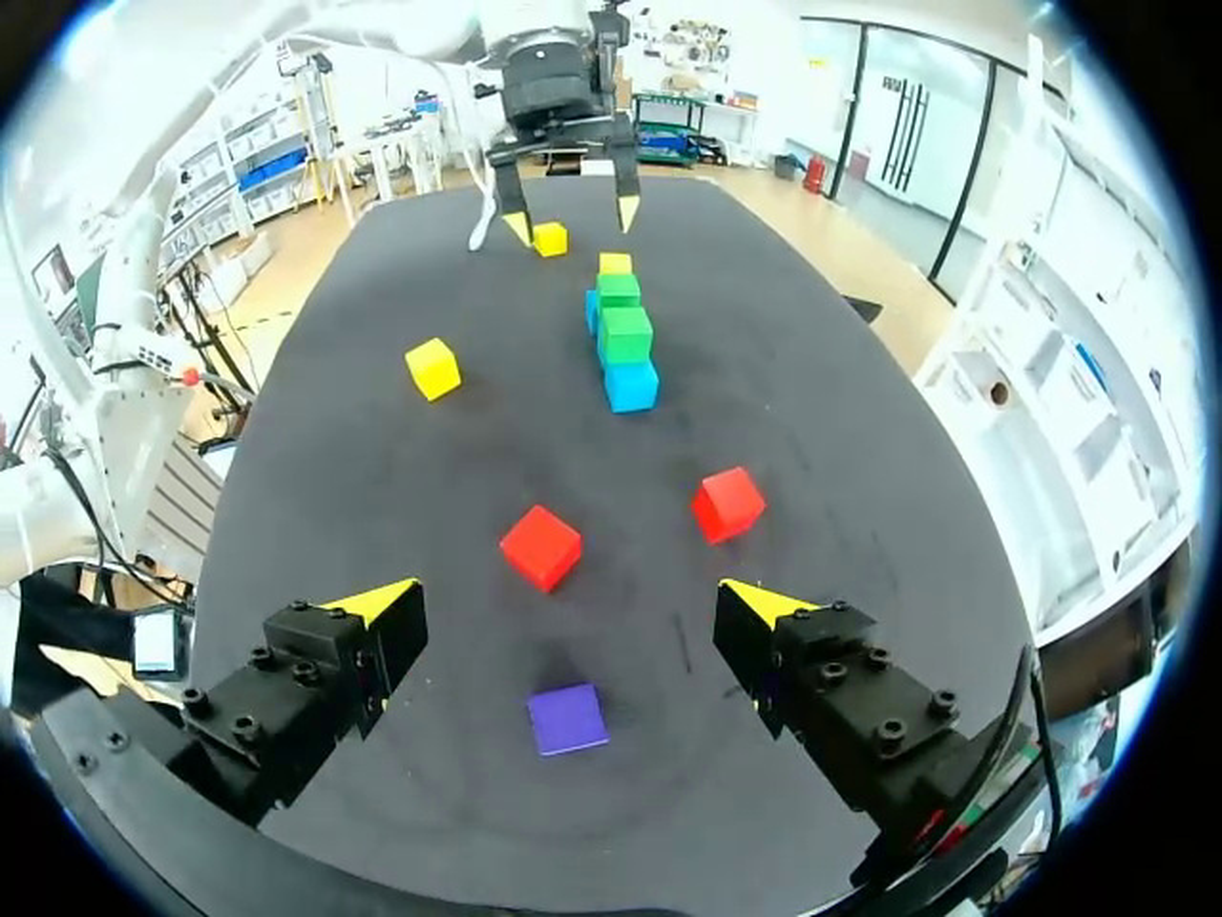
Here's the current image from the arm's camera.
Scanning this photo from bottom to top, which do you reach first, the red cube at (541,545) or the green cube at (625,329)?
the red cube
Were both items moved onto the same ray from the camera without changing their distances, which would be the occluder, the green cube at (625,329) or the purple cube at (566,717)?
the purple cube
